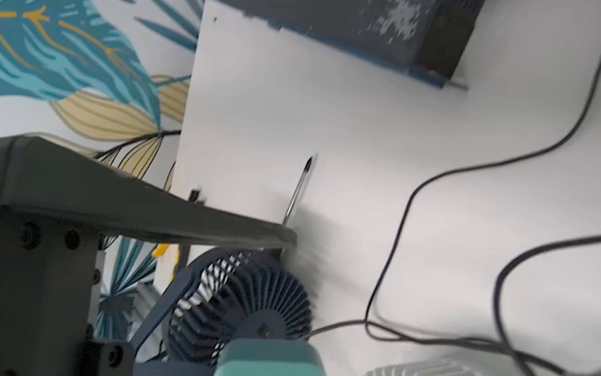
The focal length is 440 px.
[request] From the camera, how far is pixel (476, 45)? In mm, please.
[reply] ~331 millimetres
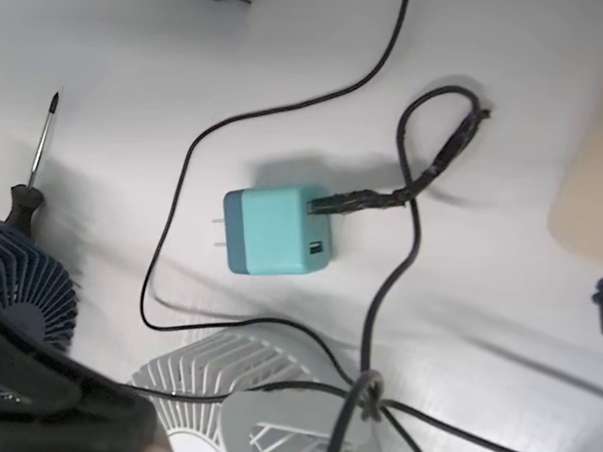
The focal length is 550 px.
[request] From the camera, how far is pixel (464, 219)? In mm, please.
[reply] ~267 millimetres
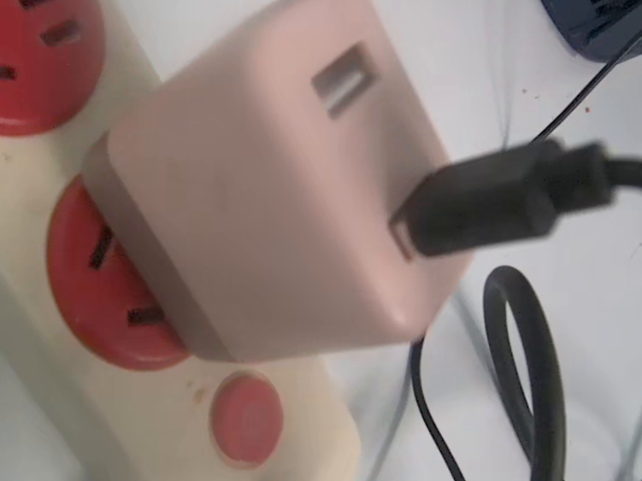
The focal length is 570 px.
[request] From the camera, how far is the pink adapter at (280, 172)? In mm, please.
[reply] ~65 millimetres
